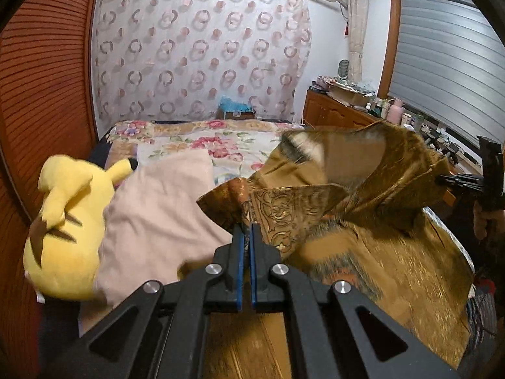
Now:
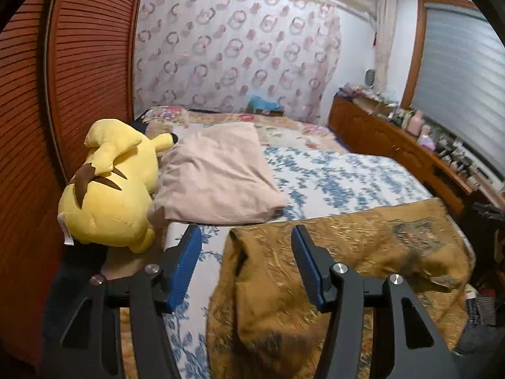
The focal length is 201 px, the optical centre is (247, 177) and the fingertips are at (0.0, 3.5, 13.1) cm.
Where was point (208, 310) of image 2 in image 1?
out of view
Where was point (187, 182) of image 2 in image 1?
[124, 255]
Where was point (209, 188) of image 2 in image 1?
[148, 262]
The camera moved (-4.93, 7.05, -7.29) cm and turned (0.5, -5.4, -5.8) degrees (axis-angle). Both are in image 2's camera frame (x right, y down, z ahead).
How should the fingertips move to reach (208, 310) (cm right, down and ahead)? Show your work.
Same point in image 1: out of view, so can't triangulate
Depth: about 15.8 cm
Right of the camera: about -3.7 cm
Down from the camera: about 12.6 cm
From the fingertips = (right, down, depth) - fingertips = (-3.7, 12.6, 15.8) - (0.0, 3.5, 13.1) = (-3.7, 9.1, 2.7) cm
Would closing now pinch that exact spot? no
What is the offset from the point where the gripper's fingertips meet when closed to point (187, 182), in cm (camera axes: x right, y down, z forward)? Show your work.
Same point in image 1: (124, 255)
Lens distortion: too large to triangulate
Depth: about 27.1 cm
Right of the camera: about -8.4 cm
Down from the camera: about 0.7 cm
From the fingertips = (right, down, depth) - fingertips = (-8.4, 0.7, 27.1) - (0.0, 3.5, 13.1) = (-8.4, -2.8, 14.0) cm
Would closing now pinch that exact spot? no
